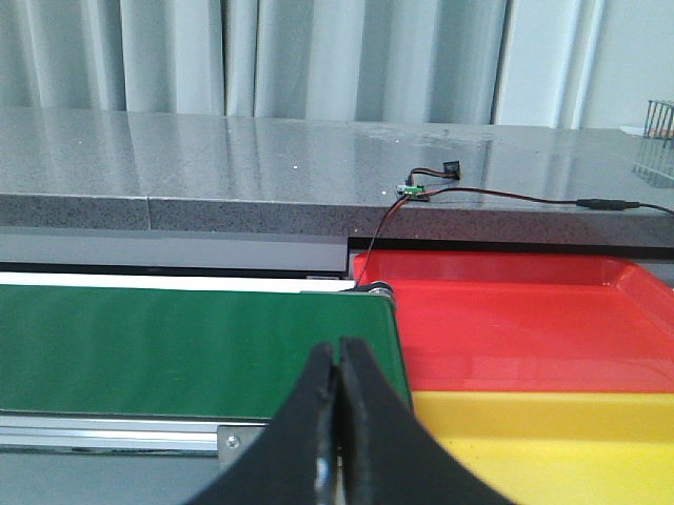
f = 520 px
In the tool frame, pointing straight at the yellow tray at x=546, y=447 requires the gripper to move down.
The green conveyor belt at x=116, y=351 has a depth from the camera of 34 cm.
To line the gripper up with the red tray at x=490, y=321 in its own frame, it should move 15 cm right and 19 cm down.
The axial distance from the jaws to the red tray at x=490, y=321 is 37 cm.
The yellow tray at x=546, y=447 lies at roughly 36 cm from the camera.
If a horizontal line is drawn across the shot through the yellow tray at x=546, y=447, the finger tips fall above it.
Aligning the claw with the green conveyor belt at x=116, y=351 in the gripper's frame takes 15 cm left and 12 cm down.
